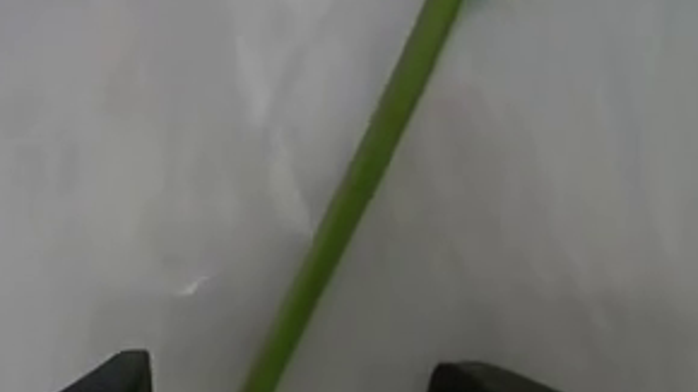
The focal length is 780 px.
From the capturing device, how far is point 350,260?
0.095m

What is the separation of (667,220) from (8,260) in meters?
0.080

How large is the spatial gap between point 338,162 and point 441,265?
18mm

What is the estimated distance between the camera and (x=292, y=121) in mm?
96

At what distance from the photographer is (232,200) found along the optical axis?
0.095 m

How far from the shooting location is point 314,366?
9.5cm

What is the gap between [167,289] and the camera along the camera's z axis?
3.74 inches

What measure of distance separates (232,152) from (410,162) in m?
0.021

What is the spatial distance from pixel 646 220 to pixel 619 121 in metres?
0.012

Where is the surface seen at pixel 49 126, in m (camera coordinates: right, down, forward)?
(-0.038, -0.009, 0.096)

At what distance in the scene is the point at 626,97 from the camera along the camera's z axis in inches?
3.76

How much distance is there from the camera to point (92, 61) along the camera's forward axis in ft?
0.314

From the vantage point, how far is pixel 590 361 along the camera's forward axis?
9.5cm

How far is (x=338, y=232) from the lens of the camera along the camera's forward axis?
0.095m

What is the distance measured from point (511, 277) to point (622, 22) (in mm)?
32

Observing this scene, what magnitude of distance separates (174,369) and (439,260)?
35 millimetres

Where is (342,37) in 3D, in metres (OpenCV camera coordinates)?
(-0.001, -0.019, 0.096)

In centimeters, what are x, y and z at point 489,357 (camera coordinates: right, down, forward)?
(1.7, 1.9, 9.5)
